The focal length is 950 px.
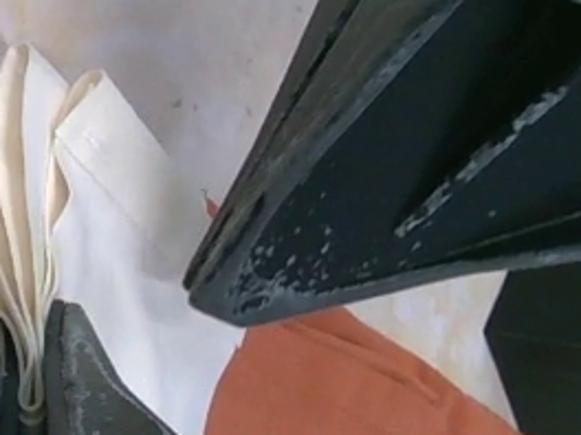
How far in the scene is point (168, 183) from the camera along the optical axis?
19.1 cm

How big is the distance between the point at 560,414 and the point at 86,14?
0.876 ft

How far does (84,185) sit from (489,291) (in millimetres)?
232

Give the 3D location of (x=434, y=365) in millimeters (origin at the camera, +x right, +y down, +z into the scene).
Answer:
(45, 49, 335)

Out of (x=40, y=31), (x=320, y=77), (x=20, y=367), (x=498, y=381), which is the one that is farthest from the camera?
(x=498, y=381)

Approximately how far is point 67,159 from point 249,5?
0.281 ft

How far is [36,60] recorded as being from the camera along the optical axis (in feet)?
0.532

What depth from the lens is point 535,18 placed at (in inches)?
5.42

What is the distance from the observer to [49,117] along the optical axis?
0.533 feet

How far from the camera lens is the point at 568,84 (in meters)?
0.139

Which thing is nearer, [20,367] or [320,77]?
[20,367]

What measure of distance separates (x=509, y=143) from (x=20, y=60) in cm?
8.0

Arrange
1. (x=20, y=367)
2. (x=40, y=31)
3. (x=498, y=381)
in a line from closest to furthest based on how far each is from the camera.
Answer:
1. (x=20, y=367)
2. (x=40, y=31)
3. (x=498, y=381)

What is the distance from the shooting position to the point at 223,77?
0.740ft

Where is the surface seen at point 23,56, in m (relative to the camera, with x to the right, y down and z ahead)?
(-0.047, -0.028, 0.161)

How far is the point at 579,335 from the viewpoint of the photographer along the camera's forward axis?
1.166ft

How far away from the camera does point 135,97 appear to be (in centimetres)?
19.9

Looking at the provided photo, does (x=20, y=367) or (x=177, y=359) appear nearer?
(x=20, y=367)

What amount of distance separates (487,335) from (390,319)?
0.252 ft

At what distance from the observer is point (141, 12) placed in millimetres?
200

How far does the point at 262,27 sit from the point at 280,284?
0.096 meters

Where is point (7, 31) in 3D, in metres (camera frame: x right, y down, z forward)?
(-0.052, -0.034, 0.168)
